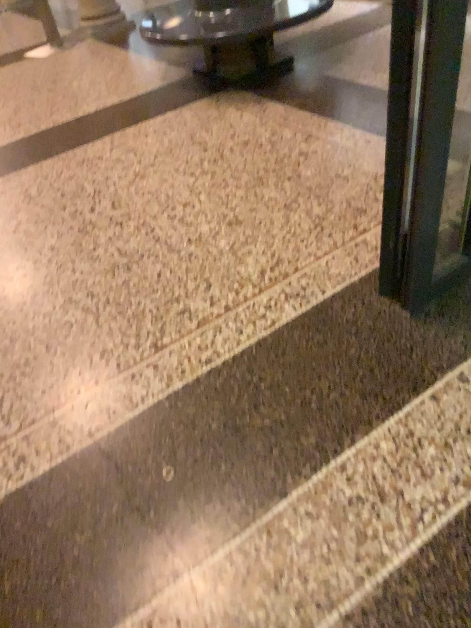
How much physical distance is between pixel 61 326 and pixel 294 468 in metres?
1.09

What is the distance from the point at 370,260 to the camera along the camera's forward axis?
2041mm

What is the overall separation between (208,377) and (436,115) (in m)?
1.00

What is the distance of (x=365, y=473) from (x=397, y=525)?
0.15 m

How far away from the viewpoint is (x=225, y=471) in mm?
1418

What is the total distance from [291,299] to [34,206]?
1.65 m

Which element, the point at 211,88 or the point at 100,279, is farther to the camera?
the point at 211,88

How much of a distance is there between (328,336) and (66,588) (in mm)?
1053

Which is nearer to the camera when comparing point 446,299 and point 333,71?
point 446,299

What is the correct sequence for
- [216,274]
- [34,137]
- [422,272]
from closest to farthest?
[422,272] < [216,274] < [34,137]

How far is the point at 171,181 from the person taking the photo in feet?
9.09

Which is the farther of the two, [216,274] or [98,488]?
[216,274]

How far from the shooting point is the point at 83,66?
472cm

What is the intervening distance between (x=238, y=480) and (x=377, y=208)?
4.71 ft

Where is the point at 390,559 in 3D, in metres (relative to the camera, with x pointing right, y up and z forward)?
(0.35, -0.57, 1.18)

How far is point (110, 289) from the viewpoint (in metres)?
2.13

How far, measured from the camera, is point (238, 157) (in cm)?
288

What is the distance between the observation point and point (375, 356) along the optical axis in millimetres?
1649

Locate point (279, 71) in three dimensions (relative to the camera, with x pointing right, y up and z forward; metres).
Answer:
(0.35, 1.83, 4.01)

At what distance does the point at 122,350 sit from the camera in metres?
1.85

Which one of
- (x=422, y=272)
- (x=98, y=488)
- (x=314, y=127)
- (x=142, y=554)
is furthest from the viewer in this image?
(x=314, y=127)

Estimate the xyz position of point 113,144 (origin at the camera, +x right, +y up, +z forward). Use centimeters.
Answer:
(-77, 103, 329)

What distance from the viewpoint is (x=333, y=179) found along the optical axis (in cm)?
254
